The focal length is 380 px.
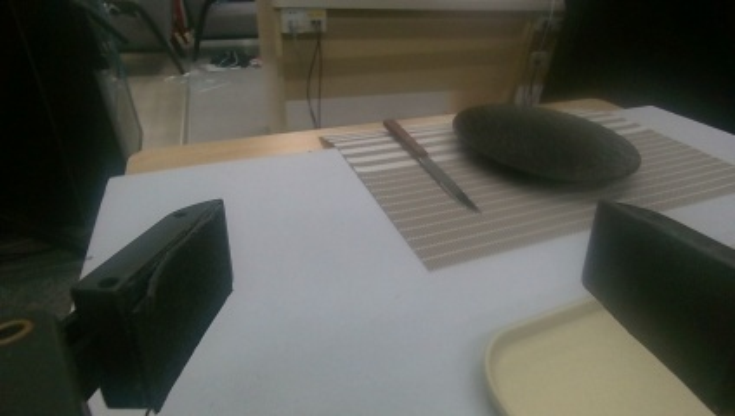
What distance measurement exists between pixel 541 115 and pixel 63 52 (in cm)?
124.9

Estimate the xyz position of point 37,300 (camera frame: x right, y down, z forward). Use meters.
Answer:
(-0.904, 0.253, 1.021)

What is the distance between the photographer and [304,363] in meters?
0.217

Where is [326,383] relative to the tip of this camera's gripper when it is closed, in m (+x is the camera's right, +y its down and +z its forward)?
(-0.032, 0.095, 0.096)

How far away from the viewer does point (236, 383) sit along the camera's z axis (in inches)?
8.08

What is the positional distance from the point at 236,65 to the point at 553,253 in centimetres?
341.2

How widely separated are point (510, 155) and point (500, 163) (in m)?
0.016

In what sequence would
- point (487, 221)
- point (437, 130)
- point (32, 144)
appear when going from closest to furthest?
1. point (487, 221)
2. point (437, 130)
3. point (32, 144)

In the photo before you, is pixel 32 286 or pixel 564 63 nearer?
pixel 32 286

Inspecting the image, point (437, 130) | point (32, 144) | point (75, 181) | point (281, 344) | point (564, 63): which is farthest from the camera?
point (564, 63)

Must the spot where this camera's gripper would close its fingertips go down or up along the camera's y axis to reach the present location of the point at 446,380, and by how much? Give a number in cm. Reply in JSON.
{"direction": "down", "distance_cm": 9.5}

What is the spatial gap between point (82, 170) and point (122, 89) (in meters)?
0.524

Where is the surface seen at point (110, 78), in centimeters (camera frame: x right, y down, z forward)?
(-85.0, -42.7, 123.1)

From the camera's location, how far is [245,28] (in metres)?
3.268

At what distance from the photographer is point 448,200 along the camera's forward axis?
36.4cm

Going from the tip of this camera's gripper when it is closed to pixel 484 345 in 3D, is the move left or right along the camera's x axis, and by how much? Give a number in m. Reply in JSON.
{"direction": "right", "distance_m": 0.062}

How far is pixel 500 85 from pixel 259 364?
2.069 m

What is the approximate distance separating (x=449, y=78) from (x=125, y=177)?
1728mm

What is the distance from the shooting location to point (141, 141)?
1846mm

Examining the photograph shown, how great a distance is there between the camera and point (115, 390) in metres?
0.061

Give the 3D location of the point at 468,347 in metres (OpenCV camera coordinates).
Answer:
(0.062, 0.086, 0.231)

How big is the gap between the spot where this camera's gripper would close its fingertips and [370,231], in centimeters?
20.7

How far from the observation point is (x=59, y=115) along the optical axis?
1053 millimetres

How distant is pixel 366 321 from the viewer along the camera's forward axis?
9.56 inches

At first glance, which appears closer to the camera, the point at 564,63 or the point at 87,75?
the point at 87,75

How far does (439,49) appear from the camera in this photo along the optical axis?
174.3 centimetres

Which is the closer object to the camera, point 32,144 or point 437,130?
point 437,130
